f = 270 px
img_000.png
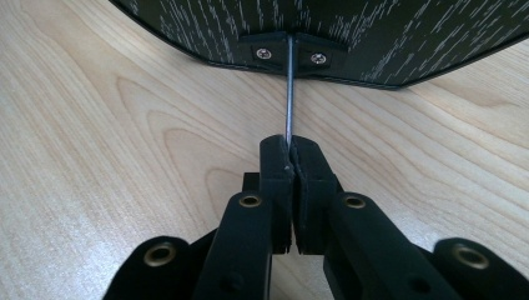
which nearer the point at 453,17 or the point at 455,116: the point at 453,17
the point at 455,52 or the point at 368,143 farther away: the point at 368,143
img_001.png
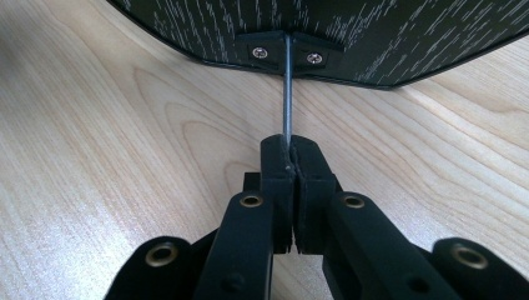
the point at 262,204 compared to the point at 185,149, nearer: the point at 262,204
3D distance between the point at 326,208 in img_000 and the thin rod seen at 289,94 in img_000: 5 centimeters
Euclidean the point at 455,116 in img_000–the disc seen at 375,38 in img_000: 7 centimeters
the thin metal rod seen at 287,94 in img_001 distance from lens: 10 centimeters
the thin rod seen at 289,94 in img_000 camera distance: 10 centimeters
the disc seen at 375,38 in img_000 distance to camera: 9 centimeters
